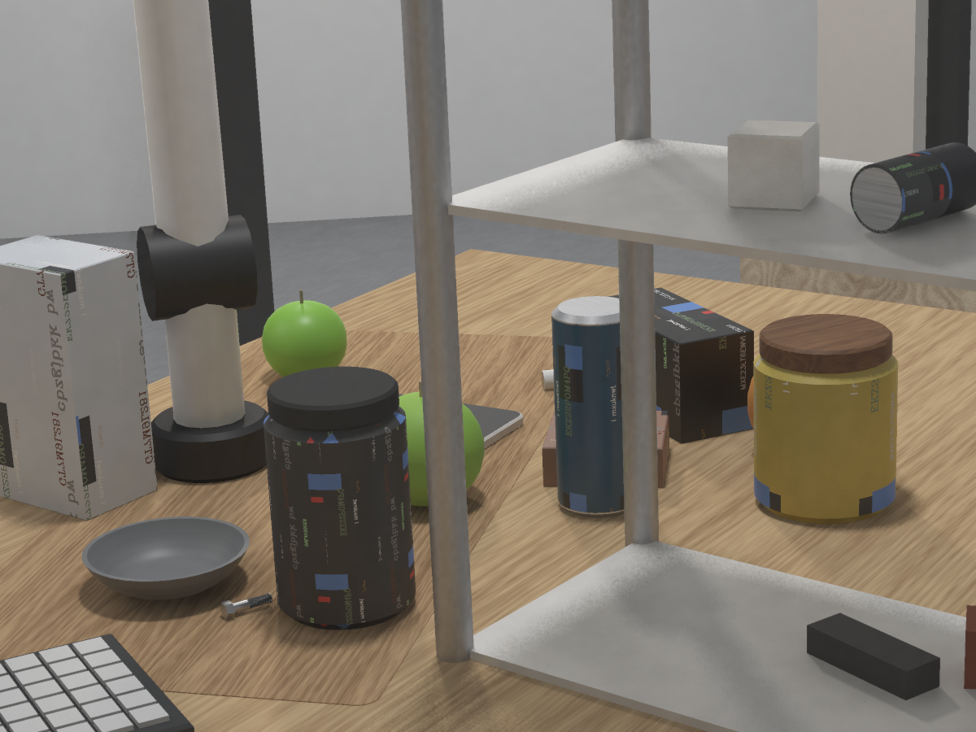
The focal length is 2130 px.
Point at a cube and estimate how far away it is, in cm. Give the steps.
Position in the image: (773, 165)
Edges: (728, 165), (818, 165)
Span in pixels = 818 - 728 = 90 px
True span: about 4.7 cm
Distance from the camera = focal length * true span / span in pixels = 2130 * 4.7 / 90 = 111.2 cm
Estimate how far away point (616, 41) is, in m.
1.208
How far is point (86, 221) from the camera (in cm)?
487.5
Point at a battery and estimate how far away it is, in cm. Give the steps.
Position in the image: (914, 188)
Edges: (907, 155), (924, 221)
Span in pixels = sqrt((924 - 907)^2 + (221 - 155)^2) = 68 px
True span: about 3.2 cm
Distance from the camera = focal length * true span / span in pixels = 2130 * 3.2 / 68 = 100.2 cm
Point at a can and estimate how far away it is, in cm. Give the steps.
Position in the image: (588, 406)
Edges: (585, 297), (590, 516)
Span in pixels = sqrt((590 - 585)^2 + (516 - 297)^2) = 219 px
True span: about 13.9 cm
Distance from the camera = focal length * true span / span in pixels = 2130 * 13.9 / 219 = 135.2 cm
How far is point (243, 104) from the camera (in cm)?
326.1
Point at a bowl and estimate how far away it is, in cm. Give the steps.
Position in the image: (166, 556)
Edges: (88, 569), (247, 547)
Span in pixels = sqrt((247 - 88)^2 + (569 - 547)^2) = 161 px
True span: about 9.5 cm
Distance from the camera = focal length * true span / span in pixels = 2130 * 9.5 / 161 = 125.7 cm
